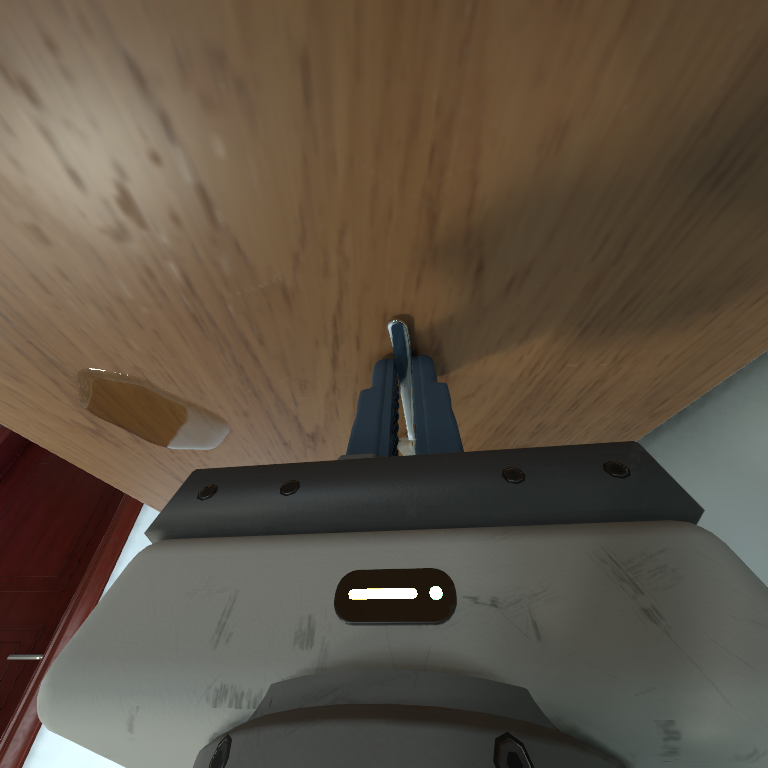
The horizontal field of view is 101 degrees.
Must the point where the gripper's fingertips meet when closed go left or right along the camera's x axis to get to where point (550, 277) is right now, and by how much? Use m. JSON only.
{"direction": "right", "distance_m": 0.054}

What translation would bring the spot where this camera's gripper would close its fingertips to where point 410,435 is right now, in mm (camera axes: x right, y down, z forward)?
(6, 37, 32)

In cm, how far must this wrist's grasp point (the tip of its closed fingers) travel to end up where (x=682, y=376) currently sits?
15.2

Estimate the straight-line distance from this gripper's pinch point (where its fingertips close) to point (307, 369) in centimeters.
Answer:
5.2

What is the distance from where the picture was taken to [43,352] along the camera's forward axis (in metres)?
0.157

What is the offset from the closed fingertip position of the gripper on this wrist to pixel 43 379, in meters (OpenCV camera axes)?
(-0.200, 0.003, 0.010)

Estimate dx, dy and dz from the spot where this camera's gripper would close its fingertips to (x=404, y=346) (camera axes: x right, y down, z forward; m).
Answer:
(-0.001, -0.013, -0.016)

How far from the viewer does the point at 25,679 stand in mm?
1271

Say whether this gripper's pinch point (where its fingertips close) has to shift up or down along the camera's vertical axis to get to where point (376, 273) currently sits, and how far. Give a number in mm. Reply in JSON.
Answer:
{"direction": "up", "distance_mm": 38}

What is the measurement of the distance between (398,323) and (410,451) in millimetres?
127

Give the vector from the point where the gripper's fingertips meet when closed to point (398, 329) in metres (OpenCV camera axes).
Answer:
(-0.005, -0.019, -0.025)

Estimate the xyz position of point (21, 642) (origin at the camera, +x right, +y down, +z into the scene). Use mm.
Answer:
(-1552, 1107, 1340)

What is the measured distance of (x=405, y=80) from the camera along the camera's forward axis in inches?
3.09

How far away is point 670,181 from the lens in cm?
9.6

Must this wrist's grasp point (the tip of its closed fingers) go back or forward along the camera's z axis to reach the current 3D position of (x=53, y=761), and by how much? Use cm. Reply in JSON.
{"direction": "forward", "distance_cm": 90.1}

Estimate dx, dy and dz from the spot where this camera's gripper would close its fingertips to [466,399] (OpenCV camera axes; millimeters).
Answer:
(39, 14, 25)

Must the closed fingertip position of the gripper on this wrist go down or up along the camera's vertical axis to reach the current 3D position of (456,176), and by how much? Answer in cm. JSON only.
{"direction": "up", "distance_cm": 5.8}

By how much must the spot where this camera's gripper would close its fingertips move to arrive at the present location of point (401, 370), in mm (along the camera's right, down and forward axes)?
(-2, -2, -4)
